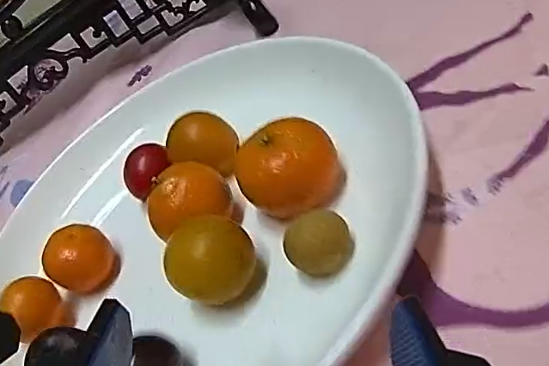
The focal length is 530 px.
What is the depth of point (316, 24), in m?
0.365
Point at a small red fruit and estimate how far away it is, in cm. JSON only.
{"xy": [144, 161], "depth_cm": 28.1}
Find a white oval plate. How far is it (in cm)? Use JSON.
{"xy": [259, 356], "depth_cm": 19.7}
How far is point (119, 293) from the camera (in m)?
0.261
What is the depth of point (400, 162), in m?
0.202
